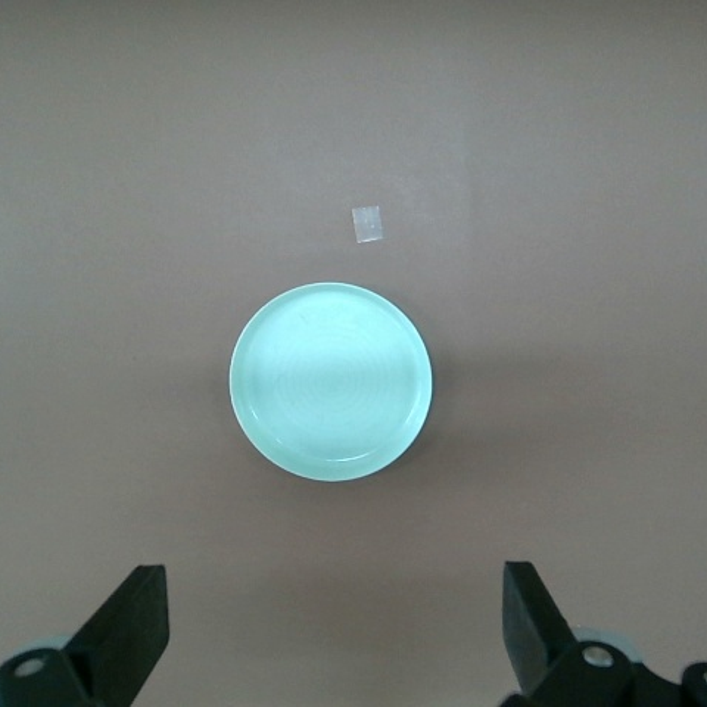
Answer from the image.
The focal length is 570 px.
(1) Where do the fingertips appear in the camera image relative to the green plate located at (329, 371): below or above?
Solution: Below
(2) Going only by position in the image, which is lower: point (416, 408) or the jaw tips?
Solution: The jaw tips
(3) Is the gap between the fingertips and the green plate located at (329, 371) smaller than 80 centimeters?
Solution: Yes
